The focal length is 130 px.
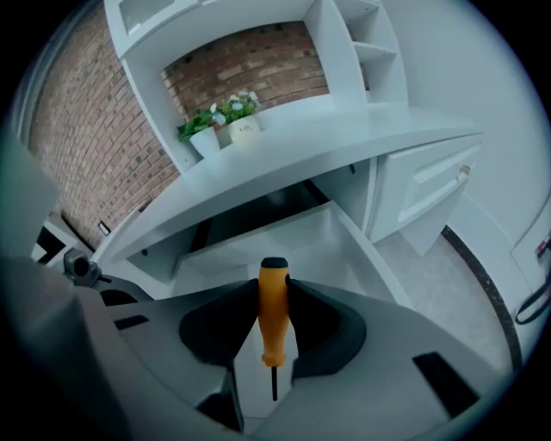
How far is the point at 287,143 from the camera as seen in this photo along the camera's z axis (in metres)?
0.150

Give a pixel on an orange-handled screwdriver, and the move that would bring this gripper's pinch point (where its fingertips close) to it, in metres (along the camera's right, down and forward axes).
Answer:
(272, 309), offset (0.004, 0.021, -0.013)

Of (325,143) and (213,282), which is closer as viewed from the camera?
(325,143)

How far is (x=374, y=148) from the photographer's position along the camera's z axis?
0.088 meters

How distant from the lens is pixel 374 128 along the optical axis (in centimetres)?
10.9

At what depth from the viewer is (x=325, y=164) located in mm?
92

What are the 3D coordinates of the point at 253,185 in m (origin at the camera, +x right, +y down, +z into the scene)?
(-0.017, -0.025, 0.095)

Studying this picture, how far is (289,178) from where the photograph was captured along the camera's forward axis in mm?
96

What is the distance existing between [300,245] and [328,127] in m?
0.217

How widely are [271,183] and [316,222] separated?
0.162 metres

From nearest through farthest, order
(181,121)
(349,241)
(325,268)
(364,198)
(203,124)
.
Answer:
1. (364,198)
2. (349,241)
3. (325,268)
4. (203,124)
5. (181,121)

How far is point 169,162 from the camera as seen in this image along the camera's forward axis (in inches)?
23.23

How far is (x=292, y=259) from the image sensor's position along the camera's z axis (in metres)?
0.254

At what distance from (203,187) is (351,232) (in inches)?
7.66

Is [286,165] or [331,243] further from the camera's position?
[331,243]

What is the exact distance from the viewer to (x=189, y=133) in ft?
1.219

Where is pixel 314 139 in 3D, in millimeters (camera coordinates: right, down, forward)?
(43, -86, 128)

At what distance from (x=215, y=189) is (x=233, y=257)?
18.3 cm
